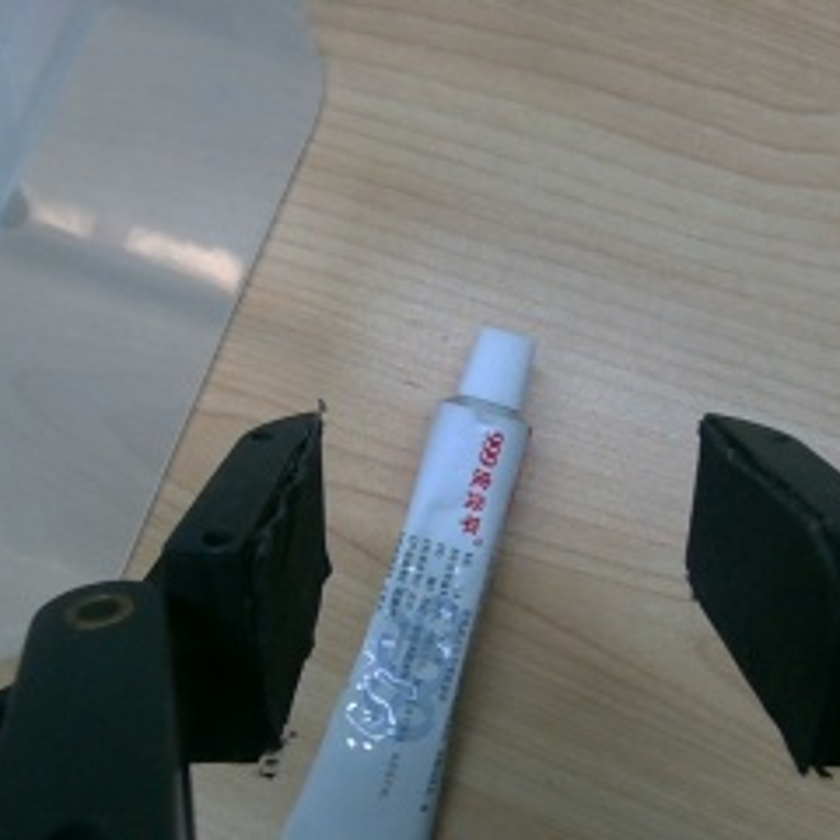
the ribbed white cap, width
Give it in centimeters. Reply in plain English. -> 1.3 centimeters or so.
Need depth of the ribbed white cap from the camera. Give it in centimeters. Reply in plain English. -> Looks like 16.6 centimeters.
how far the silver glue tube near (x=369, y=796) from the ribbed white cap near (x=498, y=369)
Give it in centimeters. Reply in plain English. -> roughly 9.5 centimeters
